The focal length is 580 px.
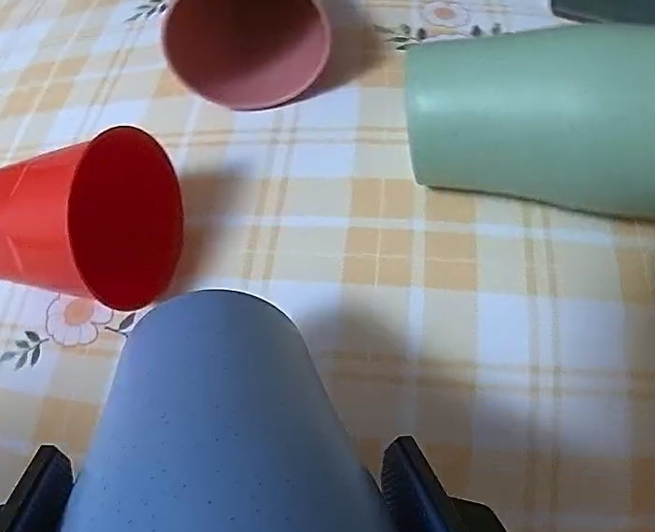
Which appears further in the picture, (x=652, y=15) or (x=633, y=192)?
(x=652, y=15)

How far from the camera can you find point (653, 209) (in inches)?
7.07

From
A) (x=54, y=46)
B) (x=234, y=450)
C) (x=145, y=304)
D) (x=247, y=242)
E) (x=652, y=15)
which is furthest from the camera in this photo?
(x=54, y=46)

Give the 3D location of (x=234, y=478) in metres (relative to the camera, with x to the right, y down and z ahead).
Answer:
(-0.013, 0.032, 0.081)

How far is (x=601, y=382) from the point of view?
0.178 meters

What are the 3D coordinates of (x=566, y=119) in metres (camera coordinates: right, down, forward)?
(0.079, -0.048, 0.172)

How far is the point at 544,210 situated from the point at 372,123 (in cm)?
8.3

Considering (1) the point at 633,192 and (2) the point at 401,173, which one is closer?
(1) the point at 633,192

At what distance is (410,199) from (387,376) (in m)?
0.073

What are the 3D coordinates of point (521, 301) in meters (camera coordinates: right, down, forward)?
(0.069, 0.011, 0.197)

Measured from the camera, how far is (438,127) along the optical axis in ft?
0.616

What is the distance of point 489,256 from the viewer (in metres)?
0.208

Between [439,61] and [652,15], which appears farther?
[652,15]

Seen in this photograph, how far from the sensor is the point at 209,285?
0.704ft

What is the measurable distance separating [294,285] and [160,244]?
53 mm

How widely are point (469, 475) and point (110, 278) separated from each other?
13.6cm

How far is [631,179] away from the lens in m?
0.173

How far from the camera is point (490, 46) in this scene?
0.185m

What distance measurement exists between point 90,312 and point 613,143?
0.201m

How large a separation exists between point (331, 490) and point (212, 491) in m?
0.019

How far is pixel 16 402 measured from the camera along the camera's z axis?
196 millimetres

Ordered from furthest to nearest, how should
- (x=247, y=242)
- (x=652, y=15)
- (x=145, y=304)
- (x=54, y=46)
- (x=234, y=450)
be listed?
(x=54, y=46) > (x=652, y=15) > (x=247, y=242) > (x=145, y=304) > (x=234, y=450)

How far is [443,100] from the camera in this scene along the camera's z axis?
0.185m
